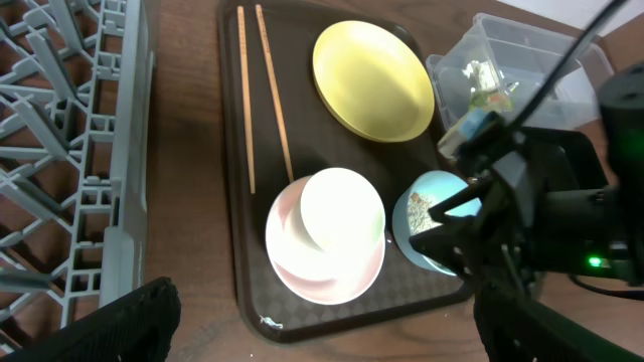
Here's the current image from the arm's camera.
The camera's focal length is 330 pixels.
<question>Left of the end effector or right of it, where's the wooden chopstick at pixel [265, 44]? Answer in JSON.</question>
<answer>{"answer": "left"}</answer>
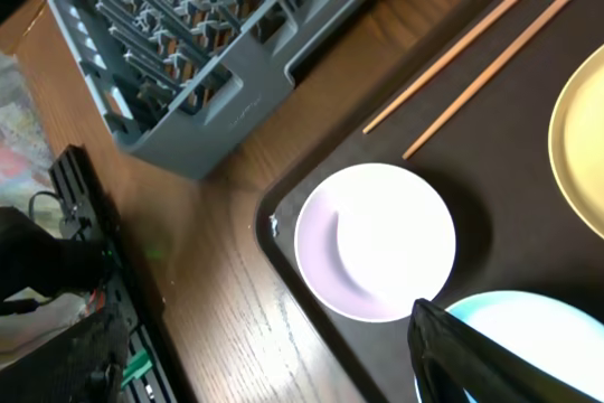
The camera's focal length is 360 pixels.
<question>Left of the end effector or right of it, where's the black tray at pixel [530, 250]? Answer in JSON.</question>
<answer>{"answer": "right"}</answer>
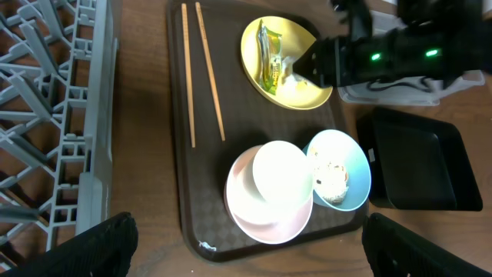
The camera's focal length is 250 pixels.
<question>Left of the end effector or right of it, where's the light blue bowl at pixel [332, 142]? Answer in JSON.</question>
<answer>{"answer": "right"}</answer>
